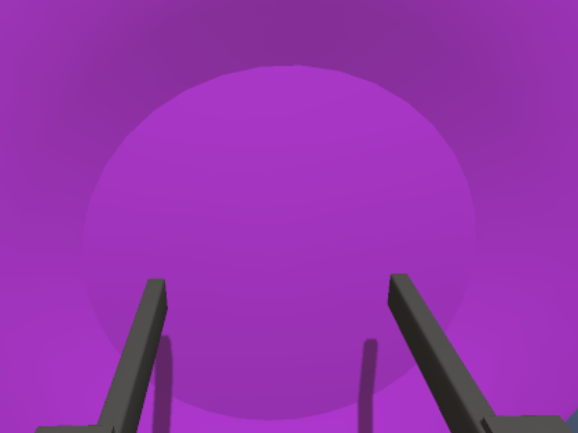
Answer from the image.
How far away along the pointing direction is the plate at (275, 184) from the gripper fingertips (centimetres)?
1.9
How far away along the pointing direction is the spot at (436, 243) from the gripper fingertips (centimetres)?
2.1
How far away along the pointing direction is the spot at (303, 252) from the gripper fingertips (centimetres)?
1.9
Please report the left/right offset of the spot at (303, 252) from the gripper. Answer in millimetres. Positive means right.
11
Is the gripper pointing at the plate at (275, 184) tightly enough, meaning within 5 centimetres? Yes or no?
Yes
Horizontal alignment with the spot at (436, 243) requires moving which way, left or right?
right
